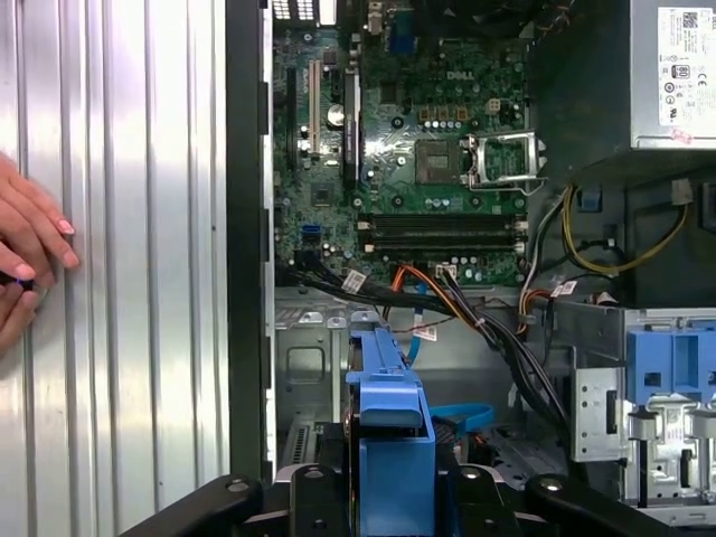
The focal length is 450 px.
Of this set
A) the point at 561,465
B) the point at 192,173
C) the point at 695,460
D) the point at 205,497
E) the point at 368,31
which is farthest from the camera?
the point at 192,173

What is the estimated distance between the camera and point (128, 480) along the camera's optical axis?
1.404ft

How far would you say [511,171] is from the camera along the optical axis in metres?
0.426

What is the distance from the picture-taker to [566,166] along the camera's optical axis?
368 millimetres

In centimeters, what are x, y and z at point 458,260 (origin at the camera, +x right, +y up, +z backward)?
(9.6, 1.3, -41.5)

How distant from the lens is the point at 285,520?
10.1cm

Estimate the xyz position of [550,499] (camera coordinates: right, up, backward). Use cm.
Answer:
(4.7, -5.5, -10.6)

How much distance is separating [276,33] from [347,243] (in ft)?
0.677

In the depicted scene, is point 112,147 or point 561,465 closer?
point 561,465

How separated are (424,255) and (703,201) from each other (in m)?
0.211

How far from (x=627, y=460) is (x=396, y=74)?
1.204 ft

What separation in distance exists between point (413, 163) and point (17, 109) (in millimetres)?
383

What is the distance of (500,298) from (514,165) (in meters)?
0.129

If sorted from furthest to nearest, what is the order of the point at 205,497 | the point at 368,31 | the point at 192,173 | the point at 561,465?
the point at 192,173
the point at 368,31
the point at 561,465
the point at 205,497

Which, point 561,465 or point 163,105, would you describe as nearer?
point 561,465

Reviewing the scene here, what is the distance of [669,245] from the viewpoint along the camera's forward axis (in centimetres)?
37.9

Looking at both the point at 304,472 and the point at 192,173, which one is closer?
the point at 304,472

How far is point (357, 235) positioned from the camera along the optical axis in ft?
1.375

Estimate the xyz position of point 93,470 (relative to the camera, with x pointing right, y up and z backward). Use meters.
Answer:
(-0.254, -0.191, -0.426)

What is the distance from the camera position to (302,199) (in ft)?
1.365

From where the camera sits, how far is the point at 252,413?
0.260 metres

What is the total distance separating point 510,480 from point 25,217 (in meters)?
0.471

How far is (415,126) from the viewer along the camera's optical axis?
0.422m
